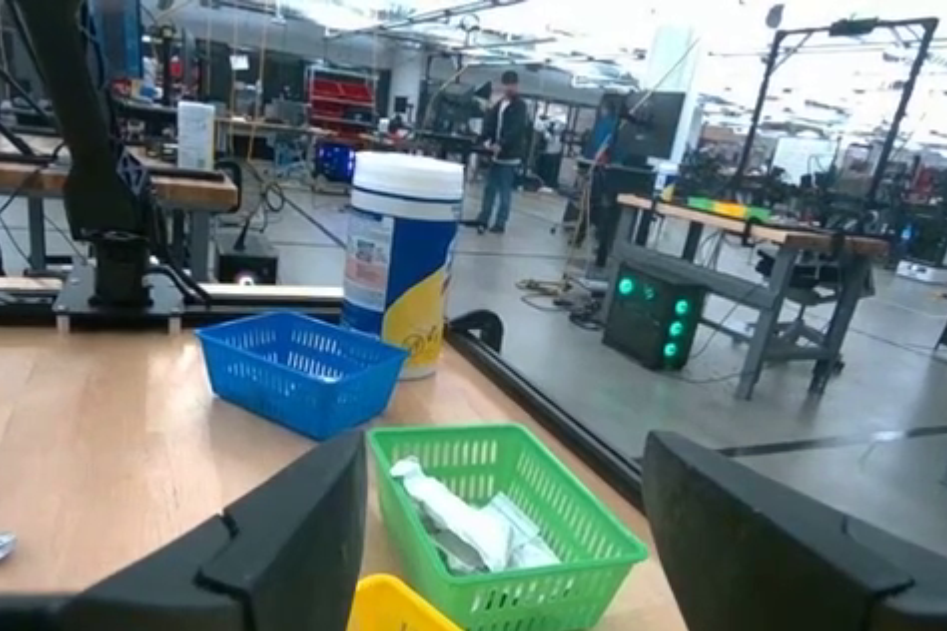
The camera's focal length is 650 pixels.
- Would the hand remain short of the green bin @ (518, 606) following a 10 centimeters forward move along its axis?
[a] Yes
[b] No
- a
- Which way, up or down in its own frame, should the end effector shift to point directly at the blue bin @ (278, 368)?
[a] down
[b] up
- a
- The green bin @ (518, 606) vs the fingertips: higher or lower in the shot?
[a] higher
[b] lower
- b
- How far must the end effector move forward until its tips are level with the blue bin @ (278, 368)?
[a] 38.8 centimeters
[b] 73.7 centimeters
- a
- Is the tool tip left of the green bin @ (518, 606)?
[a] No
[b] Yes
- b
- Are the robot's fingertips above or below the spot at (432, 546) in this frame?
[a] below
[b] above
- b
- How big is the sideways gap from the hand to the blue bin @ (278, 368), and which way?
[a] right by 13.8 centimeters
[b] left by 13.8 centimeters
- b
